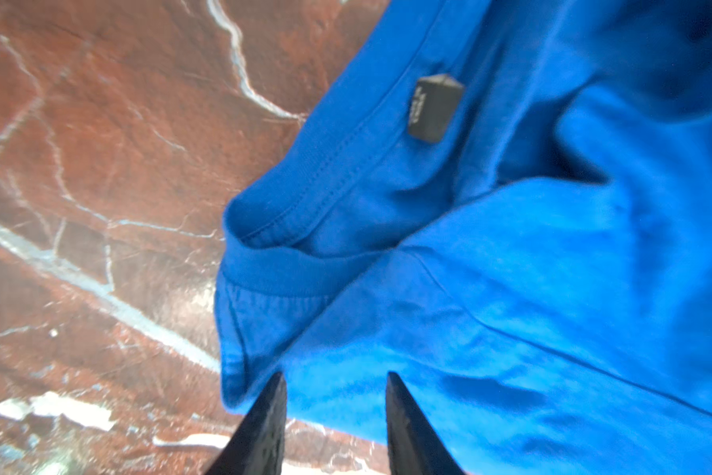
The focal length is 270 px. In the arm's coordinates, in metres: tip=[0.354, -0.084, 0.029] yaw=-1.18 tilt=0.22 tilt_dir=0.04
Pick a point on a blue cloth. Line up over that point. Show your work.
Blue cloth: at (498, 263)
Going straight down, the gripper lands at: (330, 370)
Offset right in the picture ≈ 0.059 m
Offset up in the picture ≈ 0.041 m
Picture right, in the arm's axes = (cos(yaw), sin(yaw)) = (cos(-1.18), sin(-1.18)) = (0.381, -0.925)
Picture up, in the arm's axes = (-sin(yaw), cos(yaw)) = (0.925, 0.381)
Move = offset right * picture right + offset up * picture up = 0.059 * (0.381, -0.925) + 0.041 * (0.925, 0.381) = (0.060, -0.039) m
Target = tip + move = (0.354, -0.084) + (0.060, -0.039) = (0.414, -0.123) m
Distance to move = sqrt(0.060^2 + (-0.039)^2) = 0.072 m
Lined up before the move (within 0.02 m)? 0.072 >= 0.02, so no
